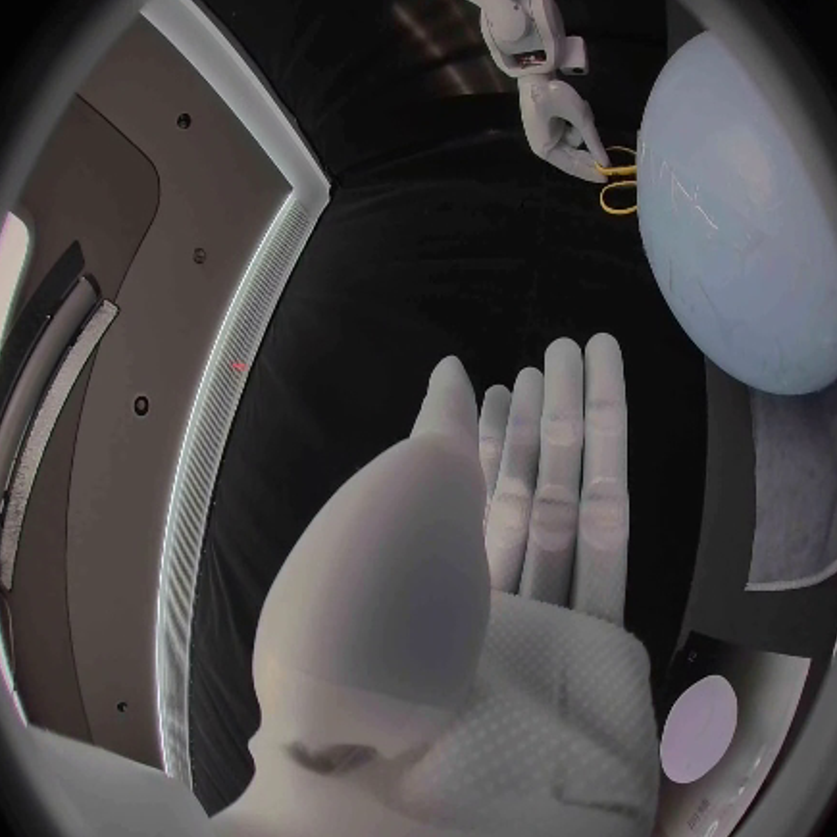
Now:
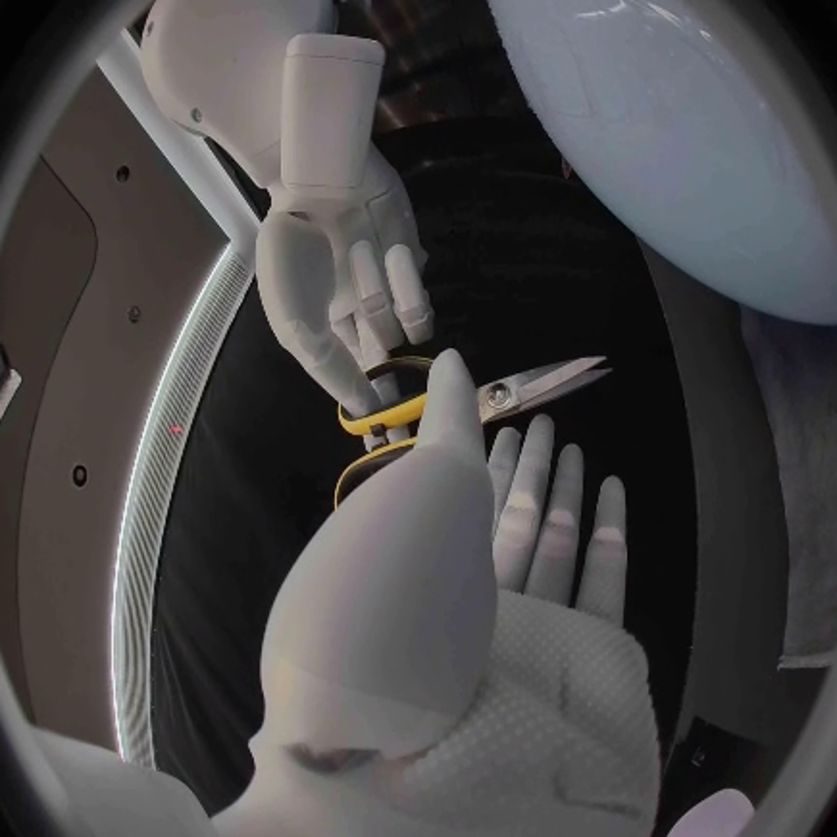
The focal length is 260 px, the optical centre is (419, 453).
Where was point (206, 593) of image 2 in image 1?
[265, 518]
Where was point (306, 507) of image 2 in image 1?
[375, 444]
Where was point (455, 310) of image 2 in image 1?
[522, 284]
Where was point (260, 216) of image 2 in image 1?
[322, 168]
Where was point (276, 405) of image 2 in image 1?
[344, 349]
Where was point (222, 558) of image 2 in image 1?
[284, 486]
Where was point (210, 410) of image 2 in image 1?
[272, 349]
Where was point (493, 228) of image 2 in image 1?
[560, 209]
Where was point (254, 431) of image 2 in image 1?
[322, 372]
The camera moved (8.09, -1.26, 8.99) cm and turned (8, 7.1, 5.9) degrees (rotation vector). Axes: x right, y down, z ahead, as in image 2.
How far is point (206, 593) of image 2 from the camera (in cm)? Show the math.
In image 1: (265, 518)
Lens distortion: too large to triangulate
Depth ≈ 70.1 cm
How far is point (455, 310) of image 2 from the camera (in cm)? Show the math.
In image 1: (522, 284)
Lens distortion: too large to triangulate
Depth ≈ 67.1 cm
